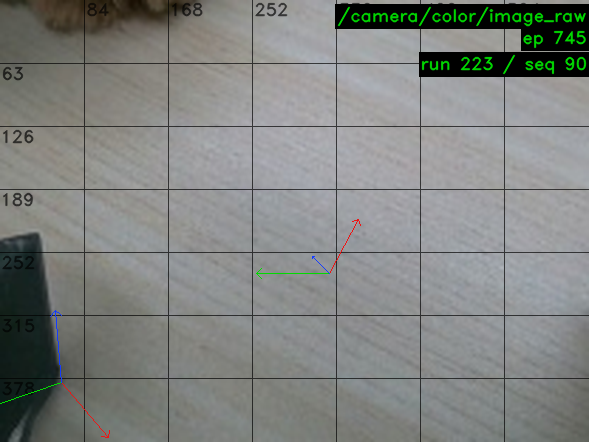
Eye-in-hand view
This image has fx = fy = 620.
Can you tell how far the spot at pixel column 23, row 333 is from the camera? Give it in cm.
7.5 cm
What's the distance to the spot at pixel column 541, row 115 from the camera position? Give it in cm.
11.7 cm
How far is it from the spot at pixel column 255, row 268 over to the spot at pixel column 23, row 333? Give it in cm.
4.0 cm
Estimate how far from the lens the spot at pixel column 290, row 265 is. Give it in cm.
10.4 cm
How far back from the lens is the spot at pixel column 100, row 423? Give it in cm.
9.4 cm
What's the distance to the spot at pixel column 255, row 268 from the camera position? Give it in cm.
10.4 cm
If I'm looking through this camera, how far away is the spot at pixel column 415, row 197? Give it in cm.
11.0 cm
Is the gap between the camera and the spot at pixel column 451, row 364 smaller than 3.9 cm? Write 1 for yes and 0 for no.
0
